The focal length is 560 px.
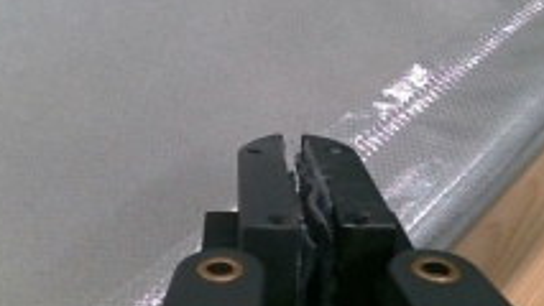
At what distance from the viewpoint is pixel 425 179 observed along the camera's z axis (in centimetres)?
11.2

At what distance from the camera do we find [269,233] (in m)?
0.078

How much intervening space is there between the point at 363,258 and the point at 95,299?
0.139 ft

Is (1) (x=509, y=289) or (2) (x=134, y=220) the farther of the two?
(1) (x=509, y=289)

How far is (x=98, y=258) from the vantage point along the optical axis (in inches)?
3.90

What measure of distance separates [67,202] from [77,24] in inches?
2.11

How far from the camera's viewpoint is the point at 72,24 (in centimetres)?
14.1

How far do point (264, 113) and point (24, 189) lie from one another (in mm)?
56

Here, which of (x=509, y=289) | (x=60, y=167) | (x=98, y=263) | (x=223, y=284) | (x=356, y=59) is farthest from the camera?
(x=509, y=289)

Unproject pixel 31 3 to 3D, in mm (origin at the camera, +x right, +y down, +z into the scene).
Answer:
(-63, -39, 144)

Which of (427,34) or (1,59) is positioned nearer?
(1,59)

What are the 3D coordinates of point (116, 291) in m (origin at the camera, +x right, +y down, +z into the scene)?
(-0.025, 0.022, 0.087)

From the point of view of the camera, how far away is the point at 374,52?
148 millimetres

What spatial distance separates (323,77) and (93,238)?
0.224 ft

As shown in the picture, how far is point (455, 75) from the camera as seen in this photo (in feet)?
0.473

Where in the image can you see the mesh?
(16,62)

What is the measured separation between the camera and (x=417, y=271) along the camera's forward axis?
0.240 feet

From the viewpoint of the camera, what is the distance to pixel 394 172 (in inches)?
4.27
